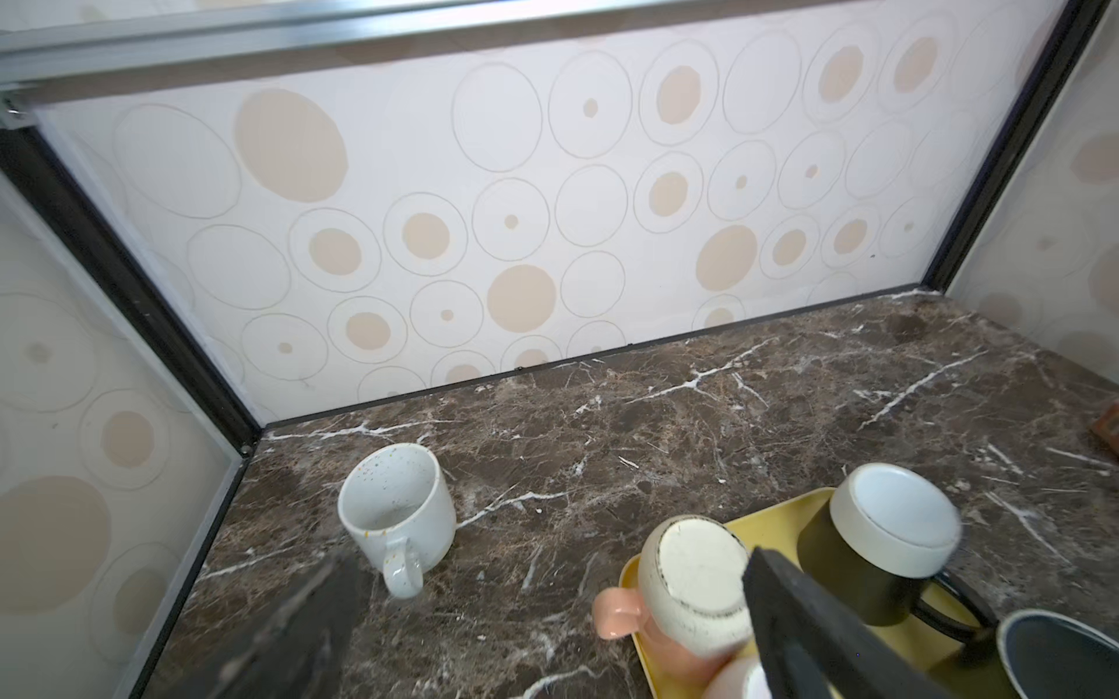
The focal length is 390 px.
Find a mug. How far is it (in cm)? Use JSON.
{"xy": [394, 498], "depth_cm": 41.4}
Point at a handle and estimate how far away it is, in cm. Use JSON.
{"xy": [402, 569], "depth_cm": 30.9}
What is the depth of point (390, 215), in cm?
48.6
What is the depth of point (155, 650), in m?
0.397
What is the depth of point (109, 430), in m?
0.411
